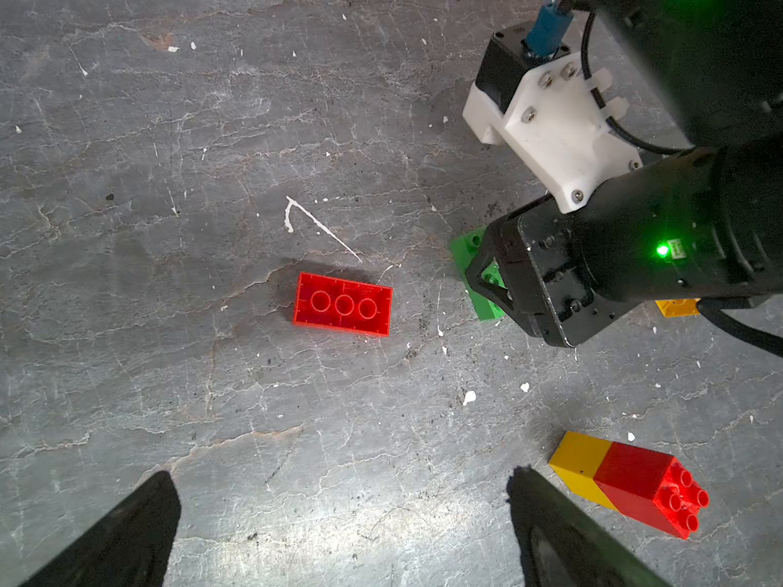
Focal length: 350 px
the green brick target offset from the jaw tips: 0.09 m right; 0.00 m up; 0.20 m forward
